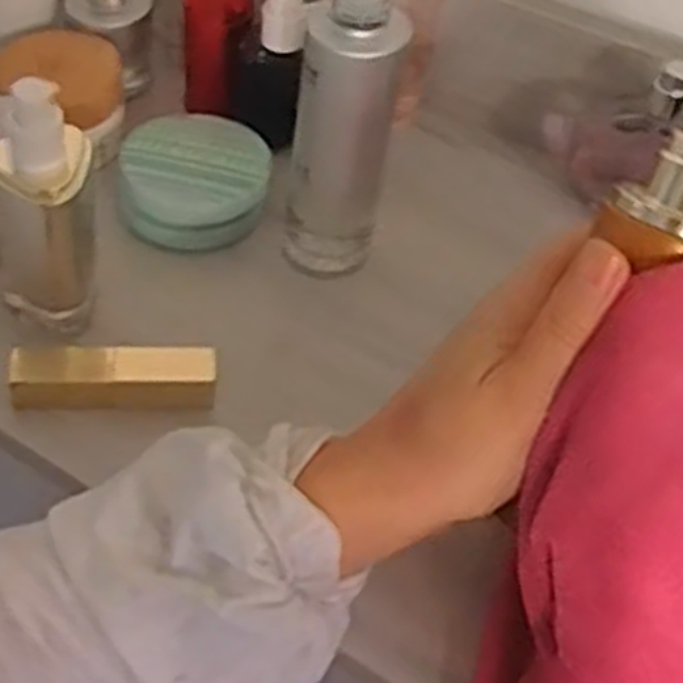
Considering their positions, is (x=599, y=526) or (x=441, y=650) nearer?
(x=599, y=526)

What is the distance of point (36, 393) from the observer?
425 mm

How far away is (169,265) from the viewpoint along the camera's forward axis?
1.621ft

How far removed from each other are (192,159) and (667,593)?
289mm

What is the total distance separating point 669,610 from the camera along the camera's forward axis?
30.6 cm

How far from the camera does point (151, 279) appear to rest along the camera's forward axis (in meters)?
0.492

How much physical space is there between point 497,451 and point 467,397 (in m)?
0.019

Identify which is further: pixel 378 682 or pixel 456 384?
pixel 378 682

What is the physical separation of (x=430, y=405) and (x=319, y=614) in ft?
0.267

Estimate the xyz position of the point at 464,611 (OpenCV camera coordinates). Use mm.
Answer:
(43, 96, 390)

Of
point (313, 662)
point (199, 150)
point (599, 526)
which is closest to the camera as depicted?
point (599, 526)

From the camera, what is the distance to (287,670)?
1.165 feet

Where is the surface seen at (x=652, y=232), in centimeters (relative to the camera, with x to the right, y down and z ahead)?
(9.5, -3.5, 32.4)

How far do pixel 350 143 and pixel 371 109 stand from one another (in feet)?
0.071

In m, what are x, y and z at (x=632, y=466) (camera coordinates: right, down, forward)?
(0.082, 0.034, 0.307)

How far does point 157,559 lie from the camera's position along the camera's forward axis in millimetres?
337

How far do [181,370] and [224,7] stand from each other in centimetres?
19.9

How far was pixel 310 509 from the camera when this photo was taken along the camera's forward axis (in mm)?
338

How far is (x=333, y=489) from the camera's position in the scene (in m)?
0.346

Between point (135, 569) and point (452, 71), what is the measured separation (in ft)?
1.052

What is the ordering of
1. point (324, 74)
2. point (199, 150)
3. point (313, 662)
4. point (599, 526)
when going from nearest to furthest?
1. point (599, 526)
2. point (313, 662)
3. point (324, 74)
4. point (199, 150)

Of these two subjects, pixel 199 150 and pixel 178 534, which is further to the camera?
pixel 199 150

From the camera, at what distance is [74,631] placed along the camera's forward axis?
33.6 centimetres
